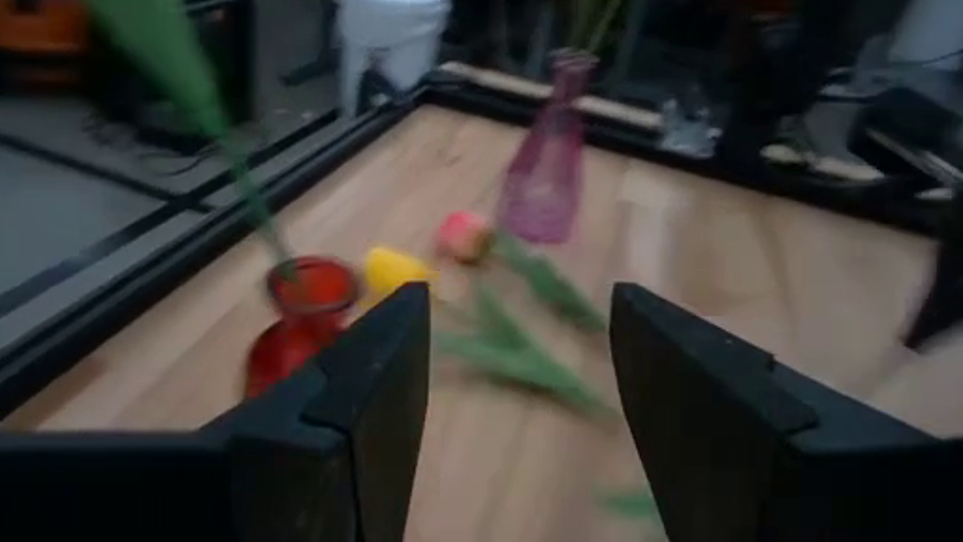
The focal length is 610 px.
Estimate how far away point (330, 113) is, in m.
2.810
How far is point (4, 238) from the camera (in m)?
1.673
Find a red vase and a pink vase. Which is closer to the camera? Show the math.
Red vase: pixel (313, 298), depth ≈ 23.0 cm
Pink vase: pixel (542, 177), depth ≈ 48.3 cm
Compare the depths: 23.0 < 48.3
Closer: red vase
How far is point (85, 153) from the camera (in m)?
2.129
